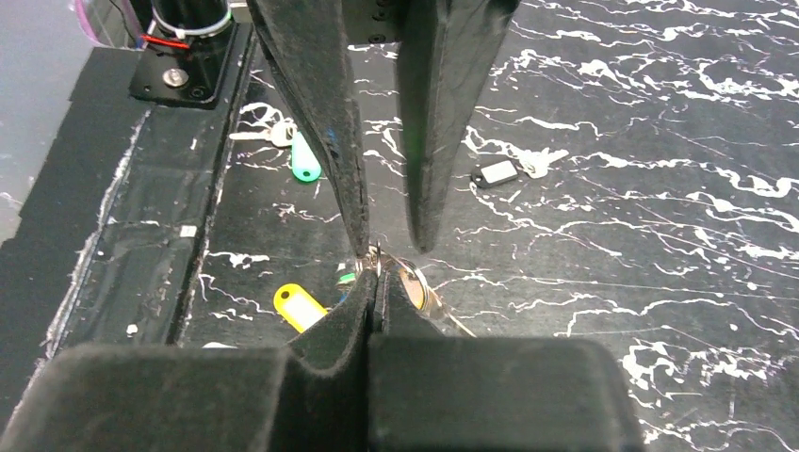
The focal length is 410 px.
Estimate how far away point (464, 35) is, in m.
0.10
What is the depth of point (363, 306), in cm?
10.5
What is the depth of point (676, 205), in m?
0.37
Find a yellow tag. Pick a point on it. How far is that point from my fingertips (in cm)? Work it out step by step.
Where the fingertips would meet: at (378, 278), depth ~ 14.9 cm
Yellow tag: at (301, 310), depth ~ 27.4 cm
Ahead = object depth - fingertip depth = 27.4 - 14.9 = 12.5 cm
Right of the fingertips ~ -5.9 cm
Down from the fingertips ~ 3.6 cm
Straight-line distance = sqrt(ahead**2 + right**2 + down**2) = sqrt(12.5**2 + (-5.9)**2 + 3.6**2) = 14.3 cm
